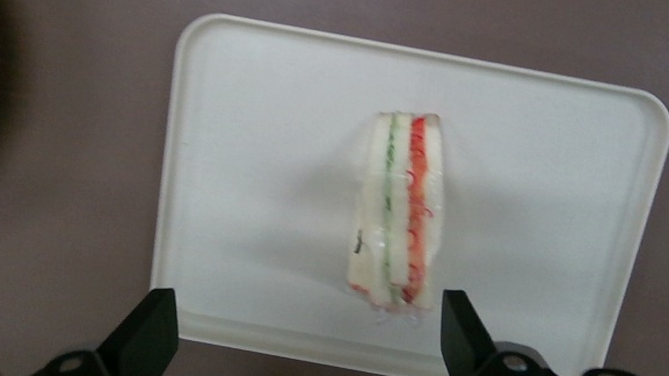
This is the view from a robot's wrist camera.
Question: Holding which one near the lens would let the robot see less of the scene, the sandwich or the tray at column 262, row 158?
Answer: the tray

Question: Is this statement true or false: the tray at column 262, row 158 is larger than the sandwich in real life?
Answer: true

